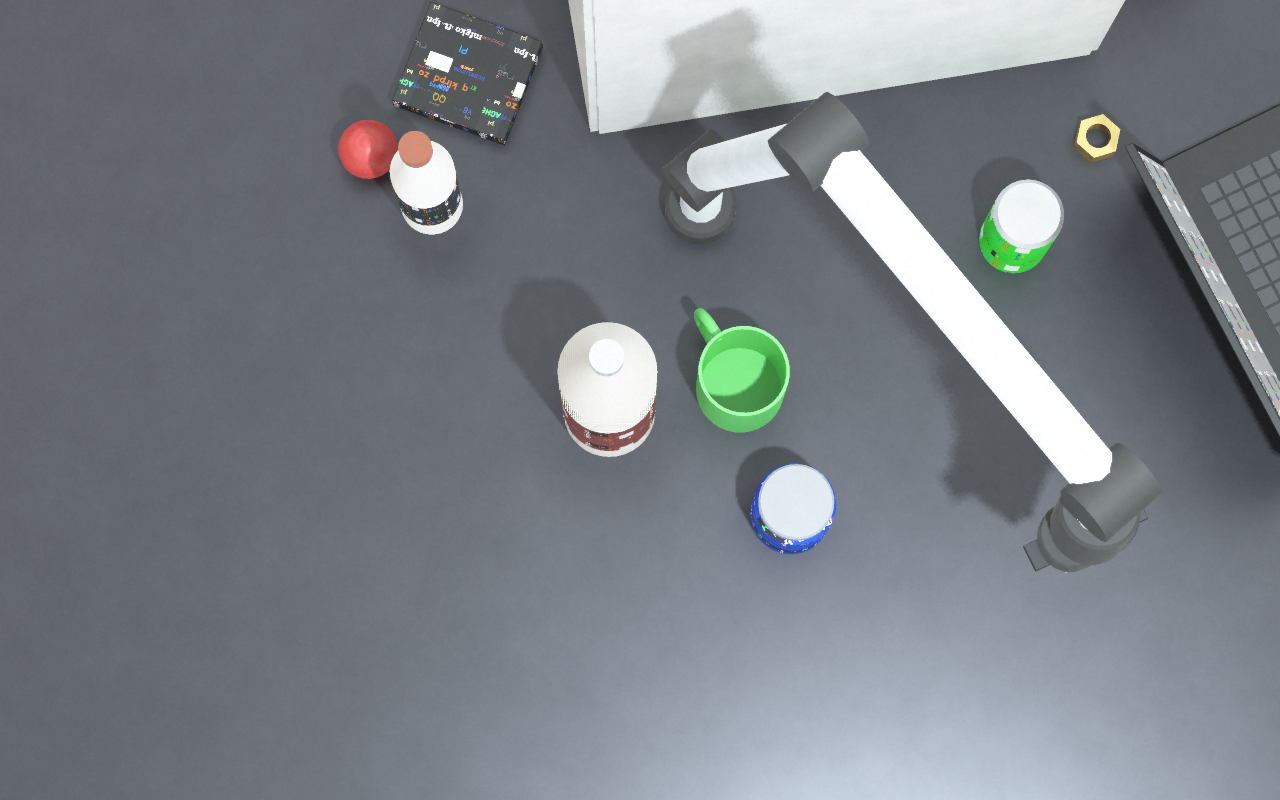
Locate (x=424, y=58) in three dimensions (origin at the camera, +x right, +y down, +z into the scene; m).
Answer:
(-0.209, -0.331, 2.900)

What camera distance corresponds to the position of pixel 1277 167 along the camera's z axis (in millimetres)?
2894

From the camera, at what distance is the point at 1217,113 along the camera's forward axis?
9.566ft

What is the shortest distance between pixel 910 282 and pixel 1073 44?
0.697m

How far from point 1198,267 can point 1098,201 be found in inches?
9.57

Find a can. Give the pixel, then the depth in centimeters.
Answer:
[1021,226], 277.3 centimeters

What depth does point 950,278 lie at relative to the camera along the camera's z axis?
2.255 m

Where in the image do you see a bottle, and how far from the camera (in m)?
(608,388), 2.594 m

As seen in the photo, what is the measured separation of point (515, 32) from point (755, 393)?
0.421m

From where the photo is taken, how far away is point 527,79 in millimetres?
2897

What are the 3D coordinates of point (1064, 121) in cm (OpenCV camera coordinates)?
(41.3, -27.1, 291.4)

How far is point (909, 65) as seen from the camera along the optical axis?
9.346 feet

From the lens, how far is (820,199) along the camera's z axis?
2901 millimetres

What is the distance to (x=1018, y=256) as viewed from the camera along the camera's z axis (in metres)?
2.809

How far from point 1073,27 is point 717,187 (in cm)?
41.1

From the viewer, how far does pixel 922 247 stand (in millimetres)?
2252
